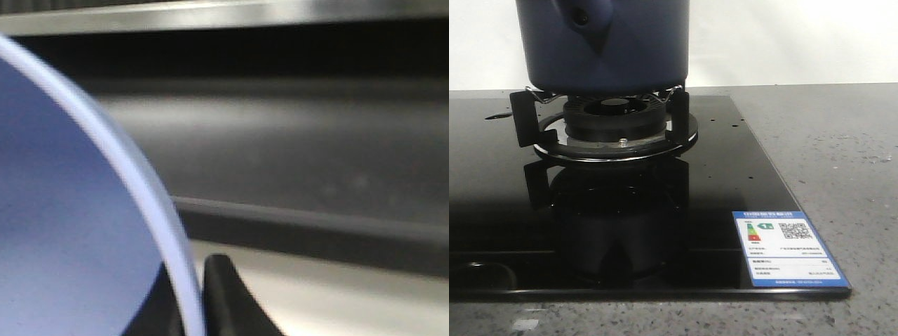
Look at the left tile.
> Which one's nearer, the surface at <229, 75> or the surface at <66, 197>?
In the depth comparison of the surface at <229, 75> and the surface at <66, 197>, the closer one is the surface at <66, 197>.
> Between the surface at <373, 197> and the surface at <304, 116>, what's the distance?
The Euclidean distance from the surface at <373, 197> to the surface at <304, 116> measures 6.5 cm.
> Distance of the surface at <223, 215> from camera < 20 cm?
no
> Can you tell how far the surface at <373, 197> is from the camera?
From the viewpoint of this photo, the surface at <373, 197> is 28.5 cm away.
> what's the real distance the surface at <66, 197> to the surface at <229, 75>
The estimated distance from the surface at <229, 75> to the surface at <66, 197> is 22.4 cm.
> So how far away from us is the surface at <325, 207> in this picture?
The z-distance from the camera to the surface at <325, 207> is 29.0 cm.
> Guess how far the surface at <304, 116> is from the lens.
In this image, the depth of the surface at <304, 116> is roughly 31.7 cm.
